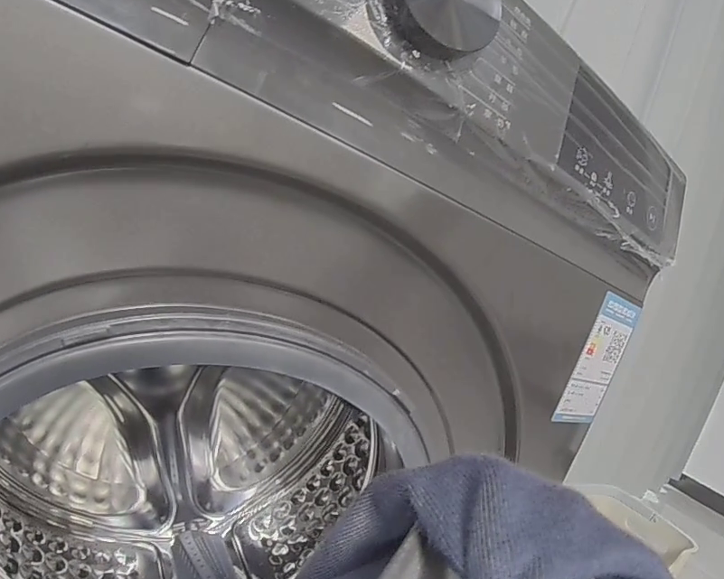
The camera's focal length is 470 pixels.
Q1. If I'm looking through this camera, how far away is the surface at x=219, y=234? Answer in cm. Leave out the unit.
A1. 20.5

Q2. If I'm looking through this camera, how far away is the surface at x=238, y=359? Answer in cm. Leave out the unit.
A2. 21.8

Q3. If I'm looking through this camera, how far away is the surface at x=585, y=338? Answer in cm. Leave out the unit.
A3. 32.5

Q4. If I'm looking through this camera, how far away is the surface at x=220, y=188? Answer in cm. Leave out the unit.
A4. 19.7

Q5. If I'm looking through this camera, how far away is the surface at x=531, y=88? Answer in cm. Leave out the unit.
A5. 23.1

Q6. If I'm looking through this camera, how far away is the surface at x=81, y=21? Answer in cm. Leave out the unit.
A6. 14.6

